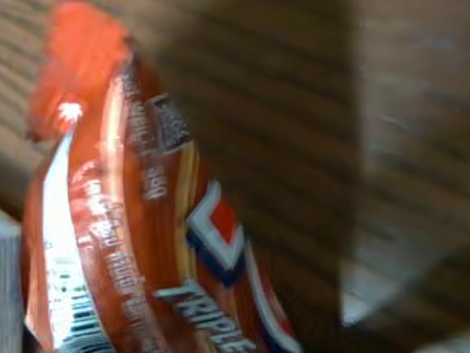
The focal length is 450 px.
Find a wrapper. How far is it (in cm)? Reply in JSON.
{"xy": [156, 320], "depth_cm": 8.2}
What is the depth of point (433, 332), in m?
0.079
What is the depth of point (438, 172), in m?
0.072
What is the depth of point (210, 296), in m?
0.083
